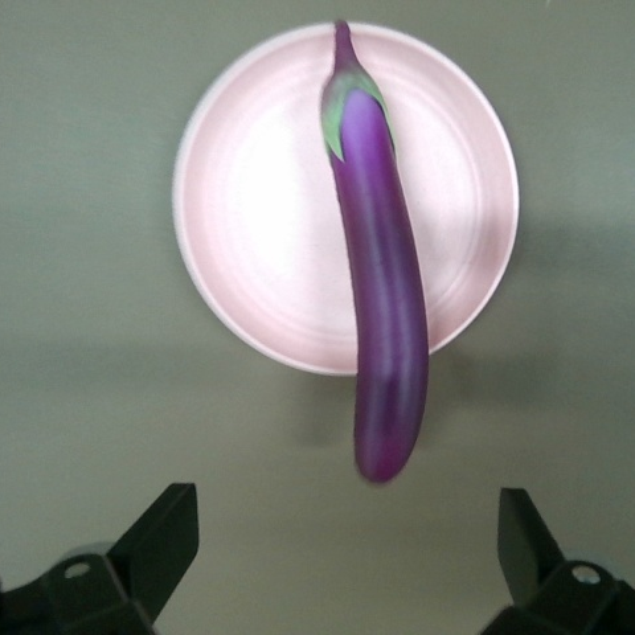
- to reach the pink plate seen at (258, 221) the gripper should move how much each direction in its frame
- 0.065 metres to the left, 0.111 metres up, 0.158 metres forward
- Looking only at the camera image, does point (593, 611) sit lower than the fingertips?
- yes
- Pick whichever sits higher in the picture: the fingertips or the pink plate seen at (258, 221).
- the pink plate seen at (258, 221)
